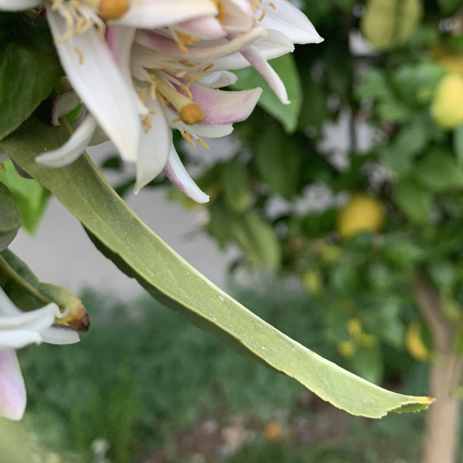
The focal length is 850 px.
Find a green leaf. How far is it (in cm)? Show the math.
Location: (188, 280)
Endpoints: (5, 140), (379, 417)
Size in pixels = √((379 − 5)² + (417 − 140)²) = 465 px
Physical size ≈ 7.2 cm
Depth = focal length × physical size / size in pixels = 850 × 7.2 / 465 = 13.2 cm
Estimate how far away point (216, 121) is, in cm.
15.1
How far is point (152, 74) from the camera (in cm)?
14.4
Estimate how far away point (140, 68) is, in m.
0.14
